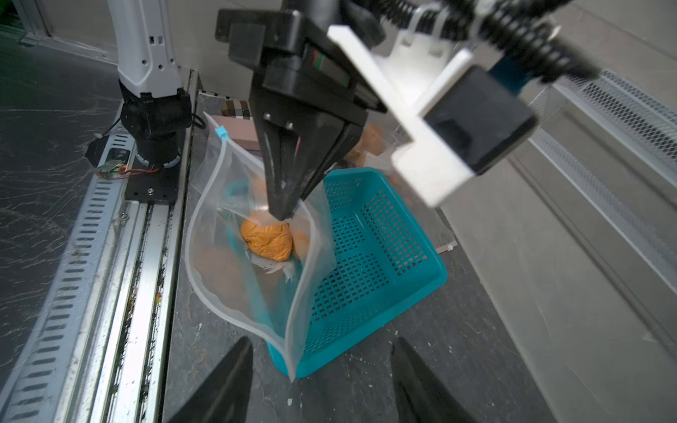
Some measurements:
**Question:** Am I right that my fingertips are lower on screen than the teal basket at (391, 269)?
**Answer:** yes

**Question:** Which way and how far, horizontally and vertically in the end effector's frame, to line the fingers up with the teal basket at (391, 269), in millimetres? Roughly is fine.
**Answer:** right: 136; down: 241

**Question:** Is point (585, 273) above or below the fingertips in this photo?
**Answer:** above

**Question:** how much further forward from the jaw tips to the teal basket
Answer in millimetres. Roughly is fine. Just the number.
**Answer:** 341

